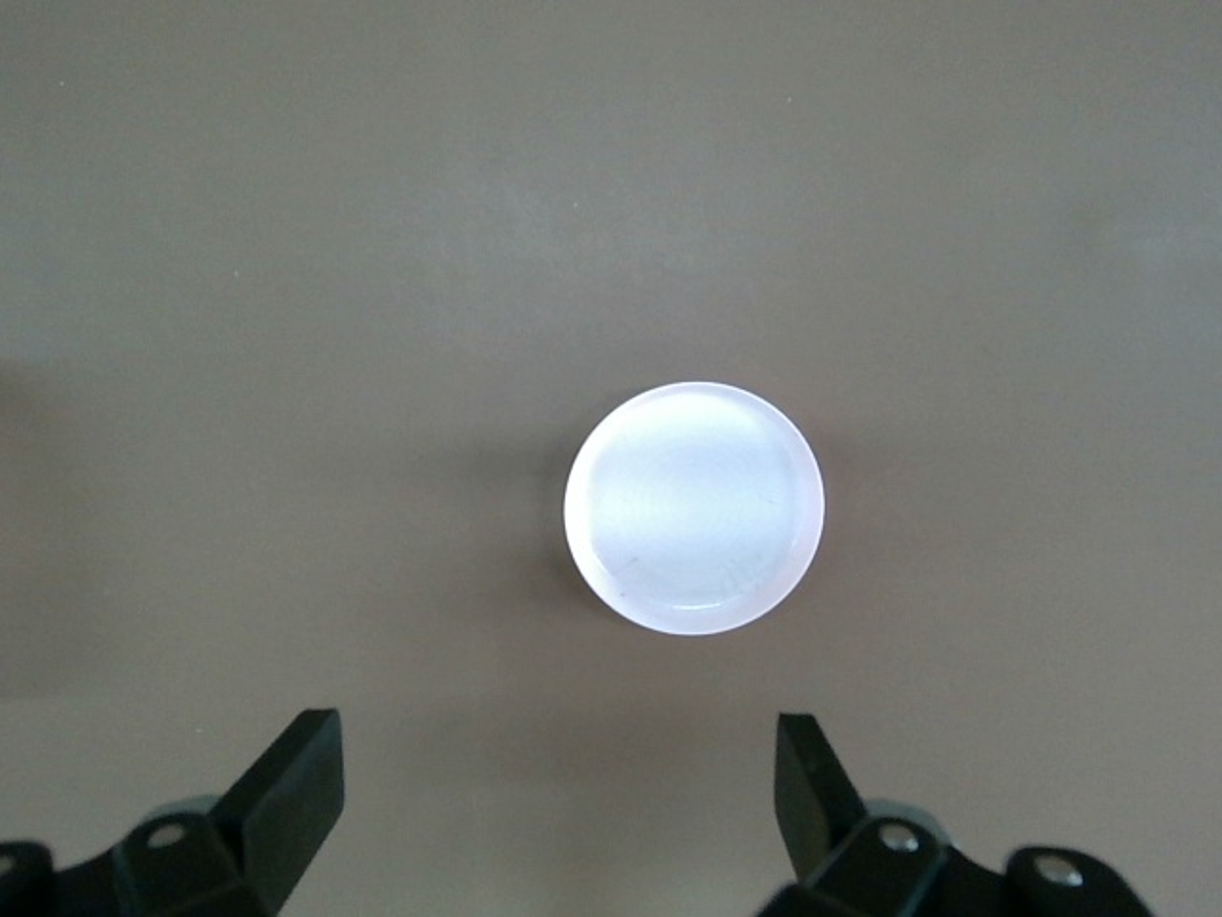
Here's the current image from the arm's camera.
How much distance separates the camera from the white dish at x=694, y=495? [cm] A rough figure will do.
Looks like 54 cm.

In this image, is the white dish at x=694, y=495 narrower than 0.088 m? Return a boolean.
false

